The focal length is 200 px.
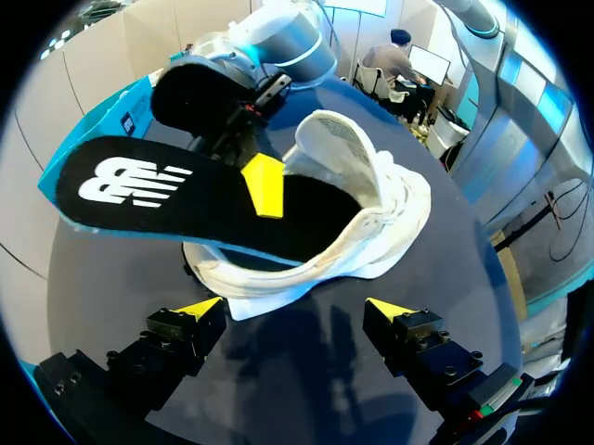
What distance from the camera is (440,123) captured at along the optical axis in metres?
1.322

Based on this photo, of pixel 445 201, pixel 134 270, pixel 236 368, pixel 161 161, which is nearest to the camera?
pixel 161 161

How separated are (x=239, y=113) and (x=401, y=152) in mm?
326

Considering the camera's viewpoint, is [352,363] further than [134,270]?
No

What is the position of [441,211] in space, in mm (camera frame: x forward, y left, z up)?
(261, -244, 26)

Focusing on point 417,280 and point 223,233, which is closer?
point 223,233

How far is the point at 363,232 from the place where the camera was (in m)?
0.120

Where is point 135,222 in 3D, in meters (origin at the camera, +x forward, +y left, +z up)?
(0.061, 0.066, 0.002)

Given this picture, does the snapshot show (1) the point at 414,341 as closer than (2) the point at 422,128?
Yes

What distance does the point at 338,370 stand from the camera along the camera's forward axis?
0.518 ft

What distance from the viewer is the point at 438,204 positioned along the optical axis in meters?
0.269

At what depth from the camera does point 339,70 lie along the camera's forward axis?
153.2 cm

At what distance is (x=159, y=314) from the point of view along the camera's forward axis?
2.52 inches

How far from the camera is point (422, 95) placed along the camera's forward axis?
1.500 meters

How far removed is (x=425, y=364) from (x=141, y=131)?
23.98 inches

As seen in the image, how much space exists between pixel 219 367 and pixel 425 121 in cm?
286.6

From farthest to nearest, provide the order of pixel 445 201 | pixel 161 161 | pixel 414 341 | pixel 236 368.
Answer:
pixel 445 201, pixel 236 368, pixel 161 161, pixel 414 341

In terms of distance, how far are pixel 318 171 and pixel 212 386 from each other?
241 mm

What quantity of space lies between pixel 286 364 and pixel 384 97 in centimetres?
218.6

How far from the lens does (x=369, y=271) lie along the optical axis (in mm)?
198

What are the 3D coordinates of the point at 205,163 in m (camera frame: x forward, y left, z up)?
(0.104, 0.053, 0.038)

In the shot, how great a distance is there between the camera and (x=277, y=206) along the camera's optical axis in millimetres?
126

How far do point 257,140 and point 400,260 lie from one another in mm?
211
